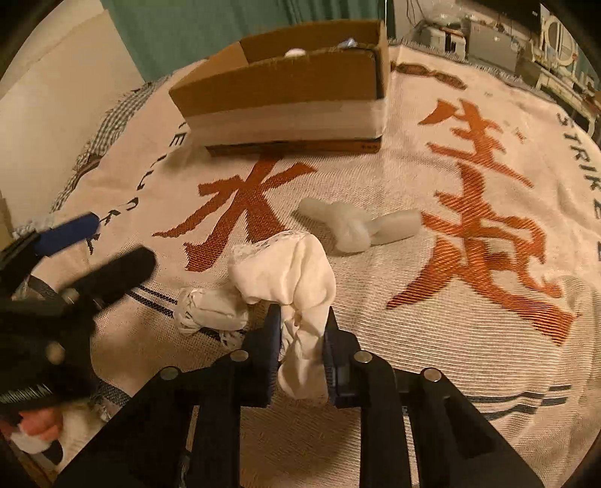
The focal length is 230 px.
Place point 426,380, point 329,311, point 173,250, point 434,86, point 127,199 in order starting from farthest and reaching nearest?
1. point 127,199
2. point 434,86
3. point 173,250
4. point 329,311
5. point 426,380

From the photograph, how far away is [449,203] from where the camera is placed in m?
0.164

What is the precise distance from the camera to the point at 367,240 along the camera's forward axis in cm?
14.5

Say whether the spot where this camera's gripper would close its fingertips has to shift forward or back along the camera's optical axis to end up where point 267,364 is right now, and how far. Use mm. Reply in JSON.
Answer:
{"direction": "back", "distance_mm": 53}

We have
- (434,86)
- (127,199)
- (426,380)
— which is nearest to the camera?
(426,380)

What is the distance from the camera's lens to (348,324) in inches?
4.97

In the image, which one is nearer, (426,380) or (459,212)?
(426,380)

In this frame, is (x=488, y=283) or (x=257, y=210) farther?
(x=257, y=210)

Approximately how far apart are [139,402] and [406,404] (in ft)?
0.302

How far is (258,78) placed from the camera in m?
0.151

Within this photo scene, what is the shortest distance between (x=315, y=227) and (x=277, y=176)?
8.0cm

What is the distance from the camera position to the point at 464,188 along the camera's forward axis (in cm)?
16.6

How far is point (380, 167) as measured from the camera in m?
0.194

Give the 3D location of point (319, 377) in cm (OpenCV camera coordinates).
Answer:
(0.9, 5.7, 9.5)

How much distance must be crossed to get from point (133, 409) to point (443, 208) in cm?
22.6

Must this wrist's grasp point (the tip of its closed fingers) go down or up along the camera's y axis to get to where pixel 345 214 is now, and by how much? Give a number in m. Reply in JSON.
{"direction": "up", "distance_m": 0.061}

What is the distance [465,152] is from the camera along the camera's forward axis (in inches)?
7.48

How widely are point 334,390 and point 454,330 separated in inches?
3.48

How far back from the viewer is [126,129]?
325 mm

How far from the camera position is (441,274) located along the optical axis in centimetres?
12.9

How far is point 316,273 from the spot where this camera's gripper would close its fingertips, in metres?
0.031

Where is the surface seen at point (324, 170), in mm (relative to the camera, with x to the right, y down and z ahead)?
(23, -76, 207)

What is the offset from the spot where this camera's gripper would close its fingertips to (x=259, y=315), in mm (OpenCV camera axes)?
(-24, 0, 0)

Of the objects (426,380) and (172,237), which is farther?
(172,237)

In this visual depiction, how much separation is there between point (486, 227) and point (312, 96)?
18.3 cm

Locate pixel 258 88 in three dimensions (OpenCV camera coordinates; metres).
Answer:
(-0.035, -0.140, 0.161)

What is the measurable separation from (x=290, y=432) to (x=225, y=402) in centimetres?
7.6
